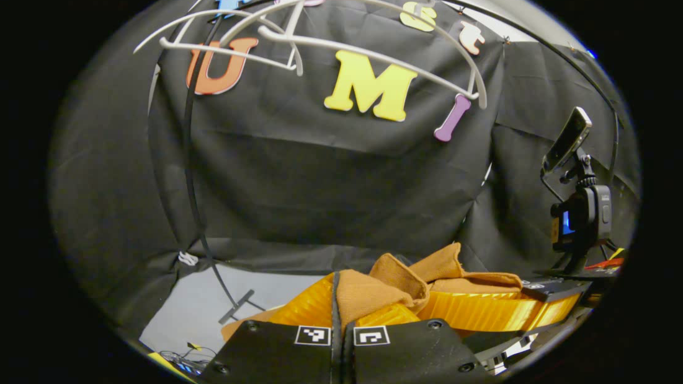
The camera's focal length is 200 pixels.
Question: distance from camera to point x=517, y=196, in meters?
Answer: That's 0.577 m.

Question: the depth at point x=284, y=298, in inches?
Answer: That's 39.7 in.

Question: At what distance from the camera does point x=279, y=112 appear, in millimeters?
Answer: It's roughly 639 mm from the lens.

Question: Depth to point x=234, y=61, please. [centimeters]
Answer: 50.7 cm, roughly.

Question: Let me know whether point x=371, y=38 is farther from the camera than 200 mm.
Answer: yes

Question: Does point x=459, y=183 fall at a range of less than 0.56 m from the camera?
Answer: no

